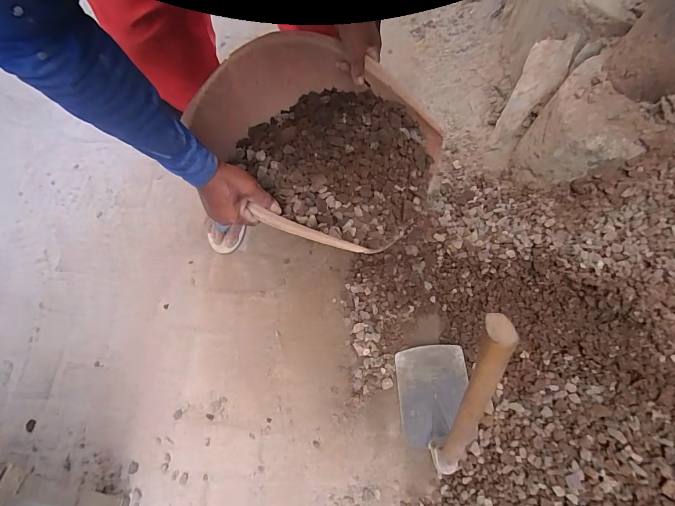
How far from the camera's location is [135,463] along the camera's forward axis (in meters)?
0.85

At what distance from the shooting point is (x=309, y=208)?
2.025ft

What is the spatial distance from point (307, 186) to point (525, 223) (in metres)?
0.57

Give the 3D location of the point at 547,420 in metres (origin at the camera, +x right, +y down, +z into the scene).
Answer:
(0.453, 0.363, 0.776)

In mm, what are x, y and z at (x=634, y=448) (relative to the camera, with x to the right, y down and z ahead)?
(559, 369, 675)

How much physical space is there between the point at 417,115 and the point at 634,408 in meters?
0.70

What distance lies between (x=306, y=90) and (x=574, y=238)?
667 mm

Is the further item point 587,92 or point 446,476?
point 446,476

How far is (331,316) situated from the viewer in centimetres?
95.2

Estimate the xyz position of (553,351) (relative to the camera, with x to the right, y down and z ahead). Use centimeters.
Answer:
(48.3, 21.9, 80.0)

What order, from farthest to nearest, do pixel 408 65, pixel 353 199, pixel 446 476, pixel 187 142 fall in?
pixel 408 65, pixel 446 476, pixel 353 199, pixel 187 142

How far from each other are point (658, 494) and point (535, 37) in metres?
1.02

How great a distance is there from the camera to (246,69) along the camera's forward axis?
0.73 meters

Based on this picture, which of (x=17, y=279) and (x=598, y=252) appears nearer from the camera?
(x=598, y=252)

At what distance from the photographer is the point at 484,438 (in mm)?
844

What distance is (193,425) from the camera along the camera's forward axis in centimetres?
87.3

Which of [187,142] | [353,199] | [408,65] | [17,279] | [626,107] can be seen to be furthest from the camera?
[408,65]

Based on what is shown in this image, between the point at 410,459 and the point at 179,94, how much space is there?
0.94 m

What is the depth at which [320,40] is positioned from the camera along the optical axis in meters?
0.65

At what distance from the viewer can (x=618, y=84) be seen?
706 millimetres

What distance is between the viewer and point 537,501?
0.73 m

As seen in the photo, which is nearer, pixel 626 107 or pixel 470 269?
pixel 626 107

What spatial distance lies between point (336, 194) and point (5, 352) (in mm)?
1006
